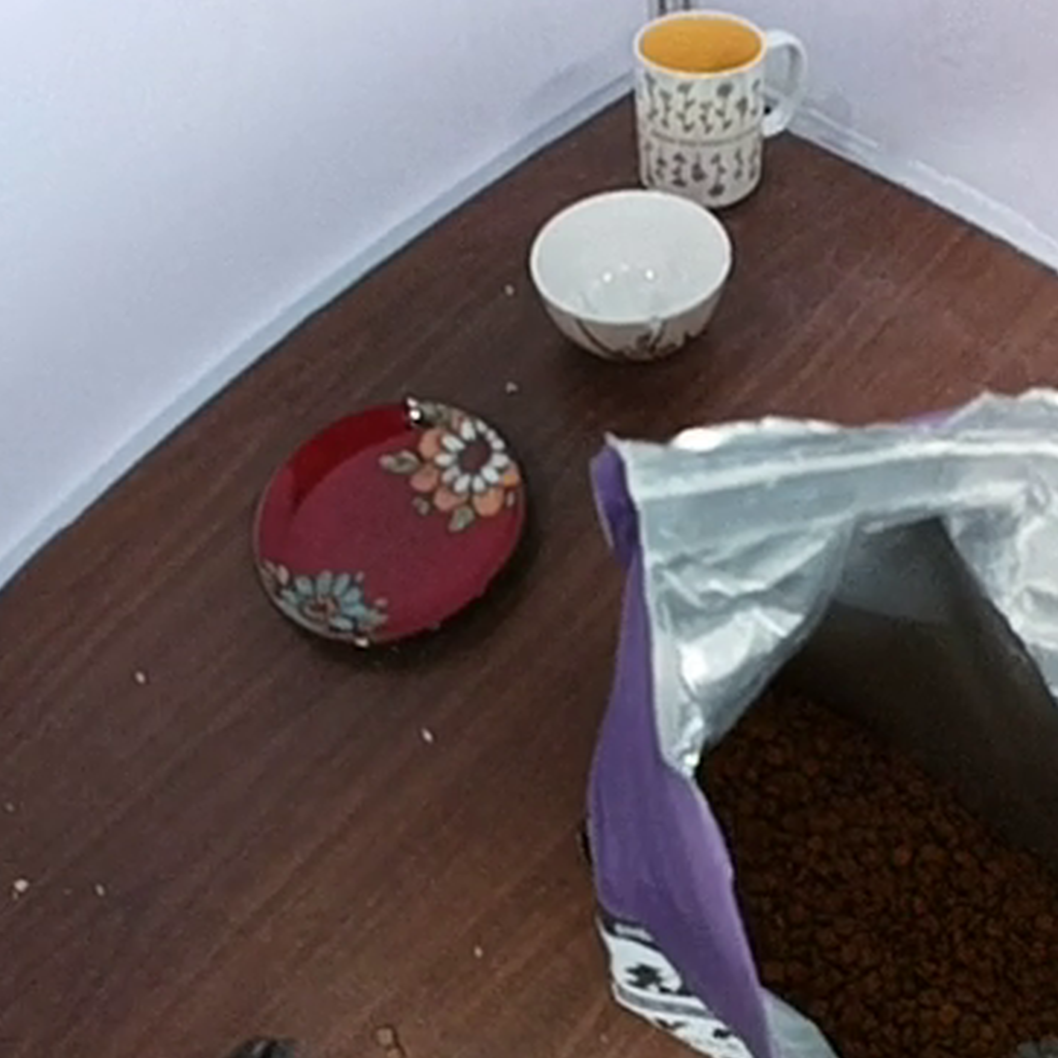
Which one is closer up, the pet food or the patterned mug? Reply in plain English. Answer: That's the pet food.
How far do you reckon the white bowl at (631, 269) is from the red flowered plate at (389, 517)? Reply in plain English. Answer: They're about 217 millimetres apart.
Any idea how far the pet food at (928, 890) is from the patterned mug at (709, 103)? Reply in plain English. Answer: About 484 millimetres apart.
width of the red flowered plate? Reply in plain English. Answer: Best guess: 156 millimetres.
